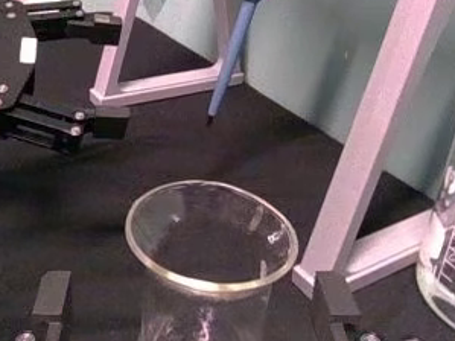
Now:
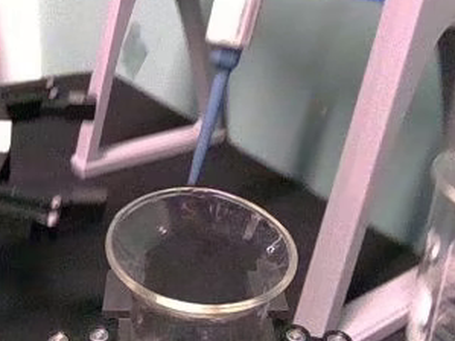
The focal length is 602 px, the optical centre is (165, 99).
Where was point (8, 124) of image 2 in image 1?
[33, 41]
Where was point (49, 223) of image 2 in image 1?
[73, 132]
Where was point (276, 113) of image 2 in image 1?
[297, 56]
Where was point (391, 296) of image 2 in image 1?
[404, 234]
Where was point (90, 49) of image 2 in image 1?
out of view
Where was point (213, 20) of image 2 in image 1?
out of view
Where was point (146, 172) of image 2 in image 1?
[164, 108]
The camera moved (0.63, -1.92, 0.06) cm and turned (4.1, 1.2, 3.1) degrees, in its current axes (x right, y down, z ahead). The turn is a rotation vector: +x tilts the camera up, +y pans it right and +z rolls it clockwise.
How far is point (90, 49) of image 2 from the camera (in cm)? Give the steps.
In image 1: out of view, so can't triangulate
Depth ≈ 90.3 cm
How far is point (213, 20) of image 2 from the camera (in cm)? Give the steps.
In image 1: out of view, so can't triangulate
Depth ≈ 37.5 cm
